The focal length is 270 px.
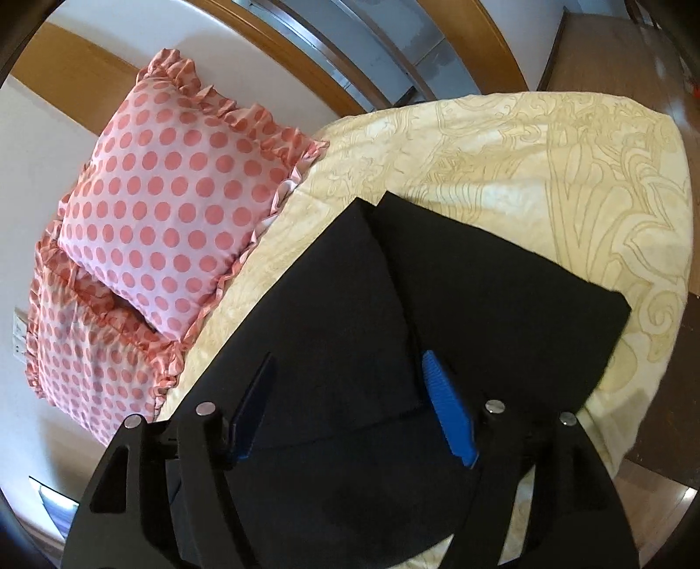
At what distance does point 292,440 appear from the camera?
5.52 inches

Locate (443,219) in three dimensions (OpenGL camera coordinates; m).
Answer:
(0.056, 0.039, -0.151)

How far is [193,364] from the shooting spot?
355 mm

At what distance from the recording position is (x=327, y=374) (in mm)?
150

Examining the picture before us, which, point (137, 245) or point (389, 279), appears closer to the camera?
point (389, 279)

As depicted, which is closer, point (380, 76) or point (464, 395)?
point (464, 395)

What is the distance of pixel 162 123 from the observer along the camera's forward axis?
28.2 cm

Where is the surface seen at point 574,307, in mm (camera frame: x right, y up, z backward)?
(91, -9, -81)

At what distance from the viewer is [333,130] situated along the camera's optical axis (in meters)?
0.384

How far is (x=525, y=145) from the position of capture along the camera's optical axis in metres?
0.132

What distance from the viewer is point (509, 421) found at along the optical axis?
6.1 centimetres

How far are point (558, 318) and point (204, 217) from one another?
40.4cm

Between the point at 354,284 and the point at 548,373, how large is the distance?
4.85 inches

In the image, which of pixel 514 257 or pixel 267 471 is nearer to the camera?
pixel 514 257

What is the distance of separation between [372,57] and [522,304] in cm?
254.0

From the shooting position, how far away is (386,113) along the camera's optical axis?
11.17 inches

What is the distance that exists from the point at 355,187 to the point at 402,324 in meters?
0.162

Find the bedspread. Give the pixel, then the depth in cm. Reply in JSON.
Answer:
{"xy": [547, 154], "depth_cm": 11.8}

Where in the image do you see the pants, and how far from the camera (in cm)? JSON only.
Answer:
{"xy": [481, 285], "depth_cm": 11.8}
